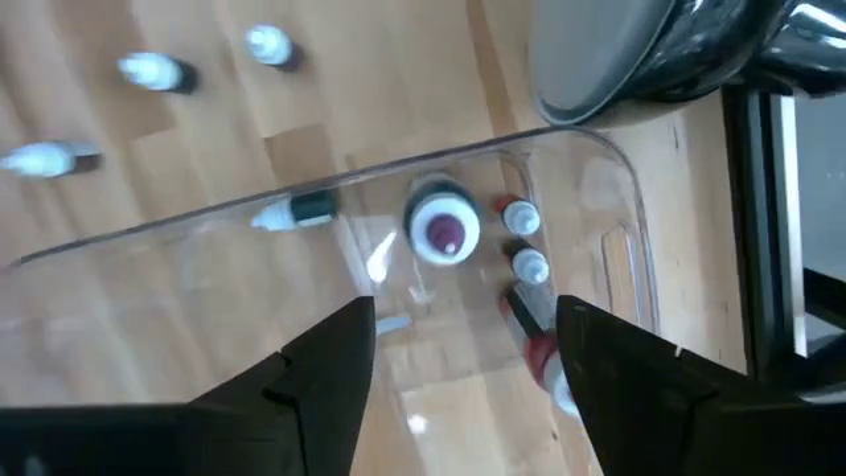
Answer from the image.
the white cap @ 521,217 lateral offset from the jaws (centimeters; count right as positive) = 3.7
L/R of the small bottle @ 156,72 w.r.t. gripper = left
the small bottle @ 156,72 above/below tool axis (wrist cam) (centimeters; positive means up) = 6.0
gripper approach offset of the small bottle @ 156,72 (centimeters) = 13.1
